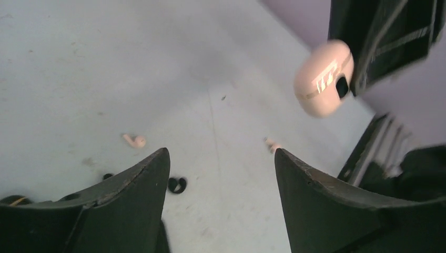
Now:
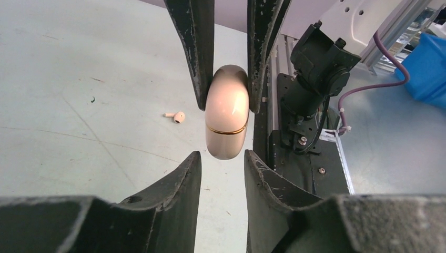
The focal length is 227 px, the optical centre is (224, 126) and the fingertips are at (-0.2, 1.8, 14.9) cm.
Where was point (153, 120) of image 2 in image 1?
[256, 138]
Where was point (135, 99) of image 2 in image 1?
[251, 114]
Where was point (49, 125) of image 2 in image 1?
[191, 102]
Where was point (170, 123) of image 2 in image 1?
[265, 148]
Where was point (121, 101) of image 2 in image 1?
[241, 110]
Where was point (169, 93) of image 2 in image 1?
[276, 121]
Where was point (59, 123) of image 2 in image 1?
[197, 104]
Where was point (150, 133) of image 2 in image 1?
[249, 146]
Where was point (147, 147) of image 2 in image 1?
[242, 157]
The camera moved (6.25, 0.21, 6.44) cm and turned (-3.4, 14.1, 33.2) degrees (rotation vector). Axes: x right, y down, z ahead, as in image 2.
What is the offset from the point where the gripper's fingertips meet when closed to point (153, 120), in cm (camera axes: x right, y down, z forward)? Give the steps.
In image 1: (256, 138)
Lens distortion: small
Corrected for the turn = (256, 138) rotated by (3.4, -14.1, -33.2) degrees = (200, 122)
Parallax in x = 200 - 153 = 47 px
Pixels from centre = 200 - 224 = -24 px
Depth = (focal length · move right - pixels from centre · move ahead) / parallax = (227 · 6.25 - (-24) · 6.44) / 47 = (1418.75 - (-154.56)) / 47 = 1573.31 / 47 = 33.5 cm
Right of the camera = (x - centre x) · depth / focal length = (153 - 224) · 33.5 / 227 = -10.5 cm
Down from the camera = (y - centre y) · depth / focal length = (120 - 126) · 33.5 / 227 = -0.9 cm
Offset = (right, down, depth) - fingertips = (-10.5, -0.9, 33.5) - (-0.2, 1.8, 14.9) = (-10.3, -2.7, 18.6) cm
Is that point where the fingertips would close? no
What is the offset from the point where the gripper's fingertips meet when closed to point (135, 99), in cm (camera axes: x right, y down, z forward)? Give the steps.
In image 1: (251, 114)
Lens distortion: small
Corrected for the turn = (251, 114) rotated by (3.4, -14.1, -33.2) degrees = (183, 104)
Parallax in x = 183 - 135 = 48 px
Pixels from centre = 183 - 224 = -41 px
Depth = (focal length · move right - pixels from centre · move ahead) / parallax = (227 · 6.25 - (-41) · 6.44) / 48 = (1418.75 - (-264.04)) / 48 = 1682.79 / 48 = 35.1 cm
Right of the camera = (x - centre x) · depth / focal length = (135 - 224) · 35.1 / 227 = -13.8 cm
Down from the camera = (y - centre y) · depth / focal length = (99 - 126) · 35.1 / 227 = -4.2 cm
Offset = (right, down, depth) - fingertips = (-13.8, -4.2, 35.1) - (-0.2, 1.8, 14.9) = (-13.6, -6.0, 20.2) cm
Is that point where the fingertips would close? no
